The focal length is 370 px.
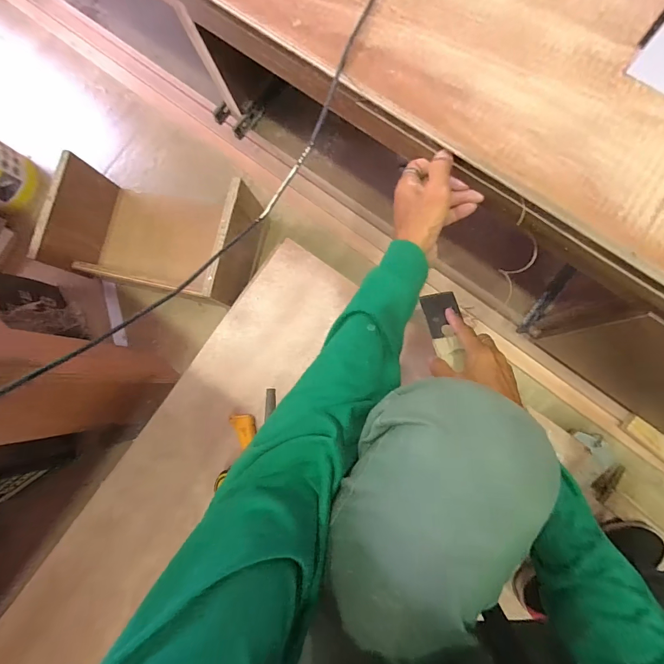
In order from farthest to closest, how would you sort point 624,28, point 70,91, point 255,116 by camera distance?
point 70,91 → point 255,116 → point 624,28

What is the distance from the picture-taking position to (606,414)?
27.90 inches

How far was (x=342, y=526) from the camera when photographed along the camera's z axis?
0.28 m

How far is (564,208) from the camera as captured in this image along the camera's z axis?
0.35 meters

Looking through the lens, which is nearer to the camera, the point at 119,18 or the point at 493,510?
the point at 493,510

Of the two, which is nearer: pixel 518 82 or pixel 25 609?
pixel 518 82

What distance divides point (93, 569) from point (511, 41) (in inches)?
38.18

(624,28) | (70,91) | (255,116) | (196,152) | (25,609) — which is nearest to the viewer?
(624,28)

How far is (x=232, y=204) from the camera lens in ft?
2.25

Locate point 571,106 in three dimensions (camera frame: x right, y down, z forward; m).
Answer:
(0.233, -0.220, 0.361)

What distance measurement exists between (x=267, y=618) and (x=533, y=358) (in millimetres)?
706

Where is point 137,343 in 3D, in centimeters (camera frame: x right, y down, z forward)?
(-46.8, 2.7, 88.7)

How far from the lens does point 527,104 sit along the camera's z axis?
36.4cm

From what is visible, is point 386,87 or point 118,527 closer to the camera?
point 386,87

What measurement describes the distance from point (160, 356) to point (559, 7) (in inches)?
35.17

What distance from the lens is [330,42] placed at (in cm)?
39.7

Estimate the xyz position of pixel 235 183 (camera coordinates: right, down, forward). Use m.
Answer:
(-0.181, -0.280, 0.695)

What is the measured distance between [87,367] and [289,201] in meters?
0.54

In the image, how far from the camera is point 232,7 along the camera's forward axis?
1.401 ft

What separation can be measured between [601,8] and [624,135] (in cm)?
13.1

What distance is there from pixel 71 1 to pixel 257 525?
133.5cm

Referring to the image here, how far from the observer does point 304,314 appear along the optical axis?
0.64m

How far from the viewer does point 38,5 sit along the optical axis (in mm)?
1024
